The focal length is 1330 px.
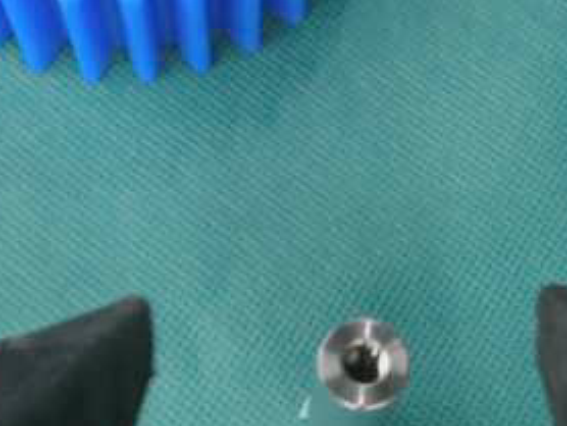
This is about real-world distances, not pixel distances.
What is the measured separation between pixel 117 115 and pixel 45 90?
0.041 feet

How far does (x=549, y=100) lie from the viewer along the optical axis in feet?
0.72

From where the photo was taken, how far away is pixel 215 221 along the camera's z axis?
0.703 ft

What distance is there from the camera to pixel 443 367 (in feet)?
0.68

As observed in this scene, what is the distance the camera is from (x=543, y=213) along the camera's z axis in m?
0.21

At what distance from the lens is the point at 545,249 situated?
0.695ft

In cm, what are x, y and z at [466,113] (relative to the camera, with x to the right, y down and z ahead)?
(3.0, -1.7, 22.0)

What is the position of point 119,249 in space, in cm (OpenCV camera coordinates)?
(-2.6, 0.6, 21.2)

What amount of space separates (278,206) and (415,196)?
22 mm

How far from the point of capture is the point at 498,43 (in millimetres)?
224

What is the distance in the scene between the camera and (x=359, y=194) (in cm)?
21.6

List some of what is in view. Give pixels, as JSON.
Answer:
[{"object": "shaft", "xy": [357, 386]}]

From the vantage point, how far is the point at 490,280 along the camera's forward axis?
0.690ft
